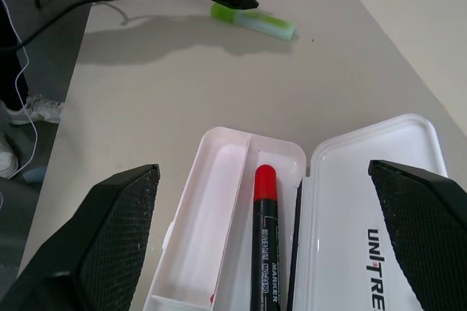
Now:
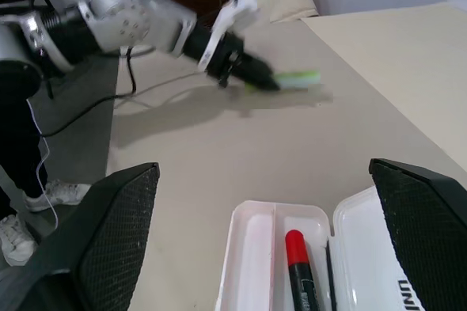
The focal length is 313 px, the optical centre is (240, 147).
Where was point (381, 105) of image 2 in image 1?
[387, 49]
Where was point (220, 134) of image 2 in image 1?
[204, 55]
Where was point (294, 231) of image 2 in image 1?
[267, 166]
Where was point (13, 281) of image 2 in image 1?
on the gripper
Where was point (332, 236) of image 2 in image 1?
[307, 176]
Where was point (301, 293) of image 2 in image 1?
[262, 230]
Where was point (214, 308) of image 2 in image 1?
[168, 232]
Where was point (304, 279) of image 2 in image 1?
[268, 216]
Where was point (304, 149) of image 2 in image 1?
[293, 82]
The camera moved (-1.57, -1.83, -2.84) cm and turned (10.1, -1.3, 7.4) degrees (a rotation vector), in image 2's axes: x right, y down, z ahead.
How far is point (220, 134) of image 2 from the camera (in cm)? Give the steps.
Same point in image 1: (204, 55)
Lens distortion: small
Corrected for the turn = (204, 55) rotated by (-10.1, 1.3, -7.4) degrees = (205, 117)
Disparity in y = 117 - 134 = -17 px
Pixels from centre = 117 - 147 = -30 px
Depth = (focal length · move down - pixels from centre · move ahead) / disparity = (313 · (-1.83) - (-30) · (-2.84)) / (-17) = (-572.79 - 85.2) / (-17) = -657.99 / (-17) = 38.7 cm
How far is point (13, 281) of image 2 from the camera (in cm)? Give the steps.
Same point in image 1: it moves with the camera, so can't triangulate
Depth by eye ≈ 5.2 cm
